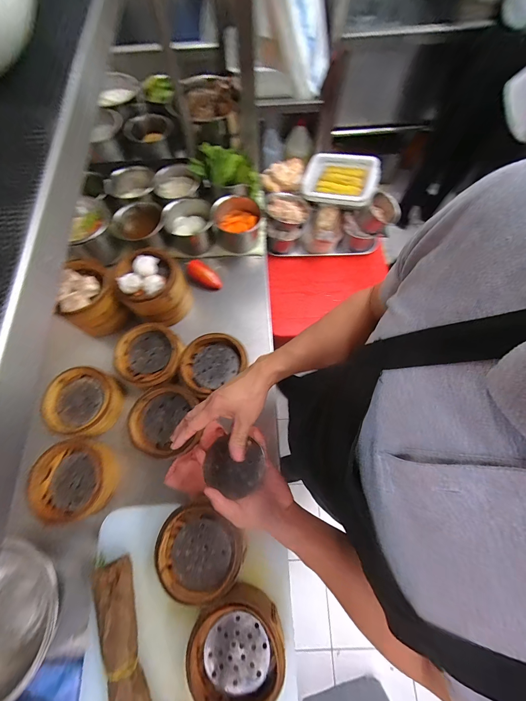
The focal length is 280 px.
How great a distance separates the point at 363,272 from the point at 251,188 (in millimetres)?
584

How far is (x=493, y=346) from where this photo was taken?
7.06 inches

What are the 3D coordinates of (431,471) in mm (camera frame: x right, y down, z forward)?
(111, 80, 187)

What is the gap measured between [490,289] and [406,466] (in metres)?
0.134

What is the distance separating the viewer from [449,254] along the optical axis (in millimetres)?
212

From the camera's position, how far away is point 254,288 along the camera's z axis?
33.22 inches

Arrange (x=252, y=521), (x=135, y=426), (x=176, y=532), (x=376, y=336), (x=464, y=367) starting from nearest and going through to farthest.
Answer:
(x=464, y=367) < (x=376, y=336) < (x=252, y=521) < (x=176, y=532) < (x=135, y=426)

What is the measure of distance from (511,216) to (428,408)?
13.7cm

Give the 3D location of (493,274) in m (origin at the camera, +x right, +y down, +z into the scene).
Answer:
(0.149, -0.049, 0.183)

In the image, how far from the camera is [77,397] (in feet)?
1.995

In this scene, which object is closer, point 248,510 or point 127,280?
point 248,510

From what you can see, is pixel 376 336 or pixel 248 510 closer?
pixel 376 336

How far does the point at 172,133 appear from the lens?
803 mm

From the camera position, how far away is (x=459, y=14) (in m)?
1.097

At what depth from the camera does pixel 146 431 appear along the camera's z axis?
56.9 centimetres

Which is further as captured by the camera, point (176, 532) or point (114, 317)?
point (114, 317)

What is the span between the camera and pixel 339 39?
124.1 centimetres

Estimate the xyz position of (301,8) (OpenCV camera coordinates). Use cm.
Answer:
(7.7, -68.4, 56.6)

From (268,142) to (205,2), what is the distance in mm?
659

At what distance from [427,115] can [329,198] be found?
1.250 meters

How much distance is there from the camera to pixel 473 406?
0.584 ft

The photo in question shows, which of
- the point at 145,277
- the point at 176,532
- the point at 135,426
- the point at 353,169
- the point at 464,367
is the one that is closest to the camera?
the point at 464,367

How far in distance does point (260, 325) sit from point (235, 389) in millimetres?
509
